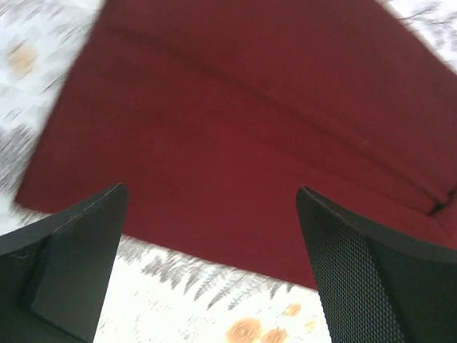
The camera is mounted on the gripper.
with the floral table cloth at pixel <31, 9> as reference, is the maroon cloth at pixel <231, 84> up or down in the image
Down
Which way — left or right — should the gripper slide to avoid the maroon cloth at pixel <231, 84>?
Left
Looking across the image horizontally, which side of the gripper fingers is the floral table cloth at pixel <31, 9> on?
Left
